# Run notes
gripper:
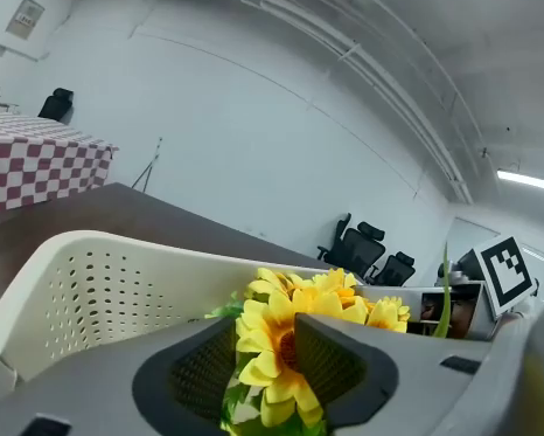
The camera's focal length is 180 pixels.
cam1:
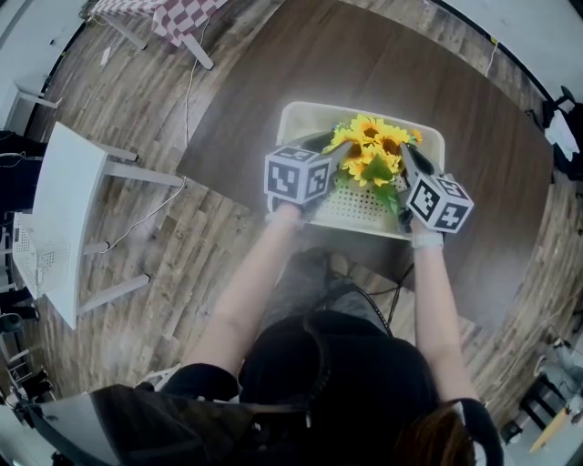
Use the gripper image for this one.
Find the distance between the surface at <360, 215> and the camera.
2.46 m
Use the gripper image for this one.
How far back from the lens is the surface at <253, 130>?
1.89 m
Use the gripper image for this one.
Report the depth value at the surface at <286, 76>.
1.78 m
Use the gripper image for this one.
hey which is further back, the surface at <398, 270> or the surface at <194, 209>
the surface at <398, 270>
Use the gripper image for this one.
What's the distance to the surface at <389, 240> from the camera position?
2.70 m
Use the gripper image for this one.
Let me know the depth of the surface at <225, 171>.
1.96 m
